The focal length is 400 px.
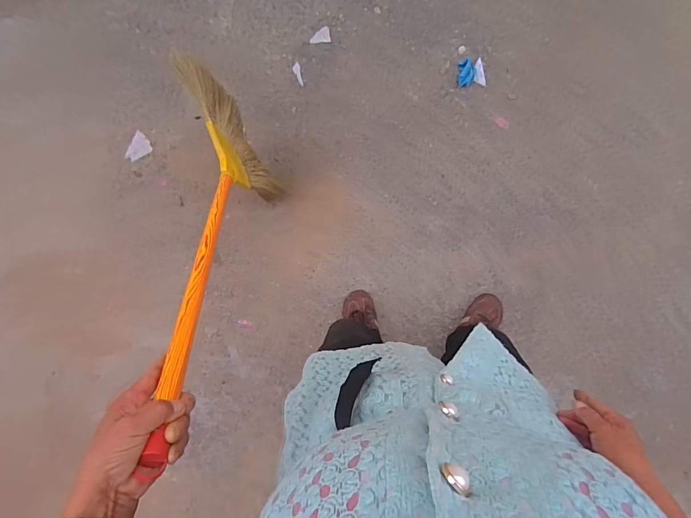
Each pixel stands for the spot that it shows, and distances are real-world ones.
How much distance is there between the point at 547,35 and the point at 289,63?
743mm

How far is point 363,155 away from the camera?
1195mm

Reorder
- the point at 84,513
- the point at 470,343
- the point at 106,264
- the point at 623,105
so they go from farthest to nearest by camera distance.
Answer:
the point at 106,264 > the point at 623,105 > the point at 470,343 > the point at 84,513

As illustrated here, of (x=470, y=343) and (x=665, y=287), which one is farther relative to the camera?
(x=665, y=287)

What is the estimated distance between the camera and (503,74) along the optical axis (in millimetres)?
1147

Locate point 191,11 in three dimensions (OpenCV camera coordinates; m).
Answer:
(-0.456, -0.733, 1.170)

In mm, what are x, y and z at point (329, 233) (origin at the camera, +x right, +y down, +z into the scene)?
(-49, -80, 1227)

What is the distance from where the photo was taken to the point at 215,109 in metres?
0.906

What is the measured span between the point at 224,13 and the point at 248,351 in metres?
1.022

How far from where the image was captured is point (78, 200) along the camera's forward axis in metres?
1.257

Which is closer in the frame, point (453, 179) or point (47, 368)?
point (453, 179)

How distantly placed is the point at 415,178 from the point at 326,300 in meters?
0.459

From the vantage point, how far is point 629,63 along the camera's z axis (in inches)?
44.65

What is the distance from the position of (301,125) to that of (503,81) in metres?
0.606

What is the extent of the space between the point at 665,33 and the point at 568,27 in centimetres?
28.7

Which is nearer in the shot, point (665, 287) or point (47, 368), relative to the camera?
point (665, 287)

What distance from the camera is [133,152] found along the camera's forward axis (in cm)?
122.0

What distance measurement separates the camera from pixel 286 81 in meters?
1.187

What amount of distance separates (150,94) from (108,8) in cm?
26.8

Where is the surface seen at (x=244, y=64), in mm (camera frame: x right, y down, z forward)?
(-300, -581, 1180)

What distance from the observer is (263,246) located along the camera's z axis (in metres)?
1.246

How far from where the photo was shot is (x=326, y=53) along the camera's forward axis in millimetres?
1175

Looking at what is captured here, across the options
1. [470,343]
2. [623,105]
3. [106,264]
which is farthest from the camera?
[106,264]
